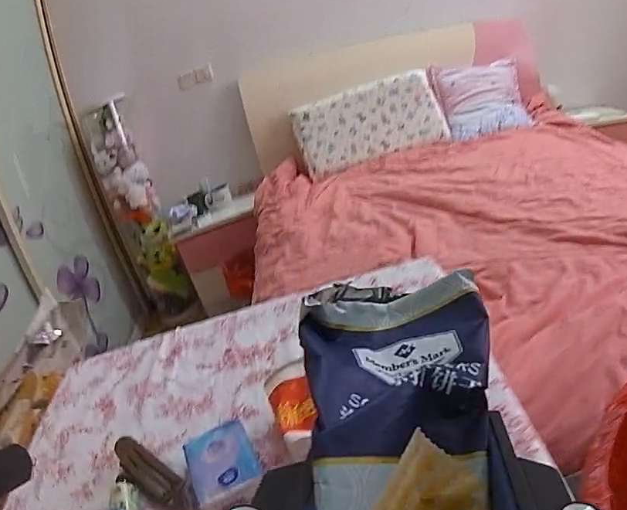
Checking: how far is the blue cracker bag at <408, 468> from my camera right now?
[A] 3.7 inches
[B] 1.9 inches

A

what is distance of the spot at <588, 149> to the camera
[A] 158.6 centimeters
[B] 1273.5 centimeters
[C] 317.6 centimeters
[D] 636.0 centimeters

A

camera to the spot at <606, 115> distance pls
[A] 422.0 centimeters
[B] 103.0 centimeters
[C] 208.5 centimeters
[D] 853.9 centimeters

C

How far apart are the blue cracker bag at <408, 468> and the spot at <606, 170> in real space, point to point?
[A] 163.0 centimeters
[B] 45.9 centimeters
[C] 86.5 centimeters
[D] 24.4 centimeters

A

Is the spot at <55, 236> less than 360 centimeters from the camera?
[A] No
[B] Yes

B

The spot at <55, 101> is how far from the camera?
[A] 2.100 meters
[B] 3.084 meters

A

